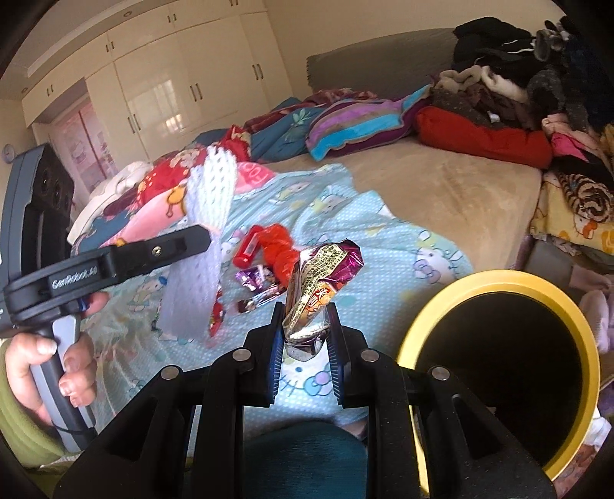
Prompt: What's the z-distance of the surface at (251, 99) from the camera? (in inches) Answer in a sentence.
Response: The distance from the camera to the surface at (251, 99) is 97 in.

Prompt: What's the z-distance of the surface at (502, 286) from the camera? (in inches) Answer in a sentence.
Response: The distance from the camera to the surface at (502, 286) is 8 in.

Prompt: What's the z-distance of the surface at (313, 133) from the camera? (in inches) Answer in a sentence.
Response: The distance from the camera to the surface at (313, 133) is 30 in.

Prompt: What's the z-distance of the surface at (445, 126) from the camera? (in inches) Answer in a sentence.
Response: The distance from the camera to the surface at (445, 126) is 23 in.

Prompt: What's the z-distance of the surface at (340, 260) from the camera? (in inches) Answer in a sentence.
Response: The distance from the camera to the surface at (340, 260) is 5 in.

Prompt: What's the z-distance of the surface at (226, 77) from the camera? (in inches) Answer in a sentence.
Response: The distance from the camera to the surface at (226, 77) is 85 in.

